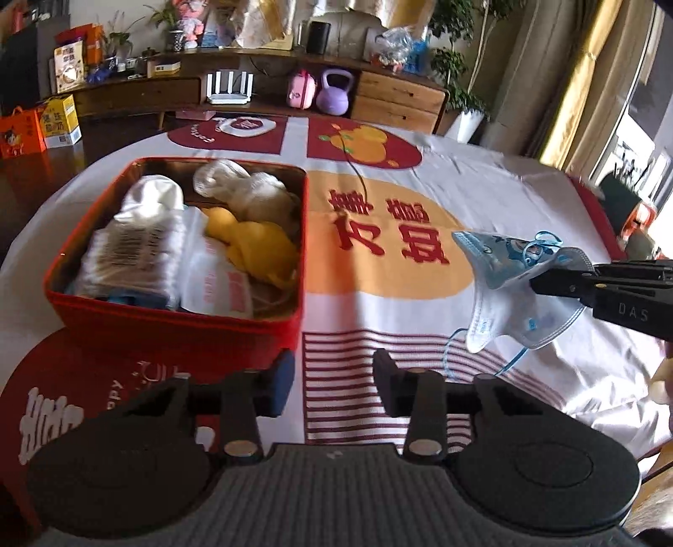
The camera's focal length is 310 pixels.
**Question:** the depth at the surface at column 94, row 343?
**Answer:** 0.18 m

**Question:** the depth at the surface at column 342, row 184?
**Answer:** 0.40 m

**Question:** the depth at the surface at column 316, row 323?
**Answer:** 0.25 m

**Question:** the depth at the surface at column 235, row 173?
**Answer:** 0.27 m

**Question:** the depth at the surface at column 462, row 28?
**Answer:** 1.24 m

